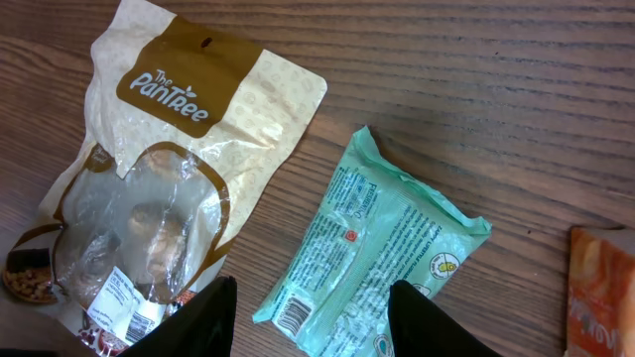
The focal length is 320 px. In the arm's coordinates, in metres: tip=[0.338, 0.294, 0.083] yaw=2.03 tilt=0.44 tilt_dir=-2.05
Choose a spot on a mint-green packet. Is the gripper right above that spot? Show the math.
Mint-green packet: at (391, 233)
Where the gripper would land: (351, 238)
Gap right in the image: about 0.020 m
Gap up in the image: about 0.005 m
Image right, in the arm's axes = (cos(yaw), sin(yaw)) = (cos(2.03), sin(2.03)) = (-0.443, 0.896)
Image up, in the arm's axes = (-sin(yaw), cos(yaw)) = (-0.896, -0.443)
Move = gap right * image right + gap up * image up = 0.020 * (-0.443, 0.896) + 0.005 * (-0.896, -0.443) = (-0.013, 0.016) m
Target = tip + move = (0.338, 0.294) + (-0.013, 0.016) = (0.325, 0.310) m
Distance to move = sqrt((-0.013)^2 + 0.016^2) = 0.021 m
Lined up (within 0.02 m)? 0.021 >= 0.02, so no
